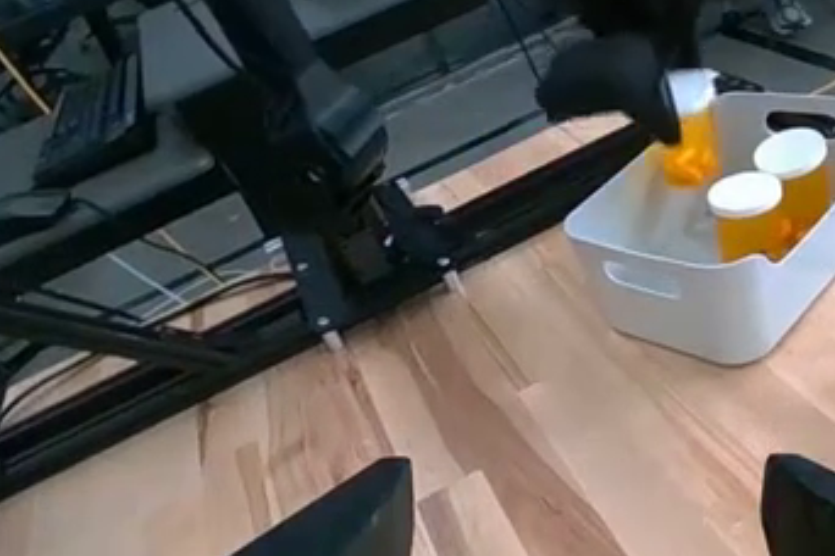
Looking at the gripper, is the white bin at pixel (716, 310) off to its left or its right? Right.
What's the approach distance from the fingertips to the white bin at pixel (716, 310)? 0.336m.
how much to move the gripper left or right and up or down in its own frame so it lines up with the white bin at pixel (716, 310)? 0.100m to the right, then 0.081m down.
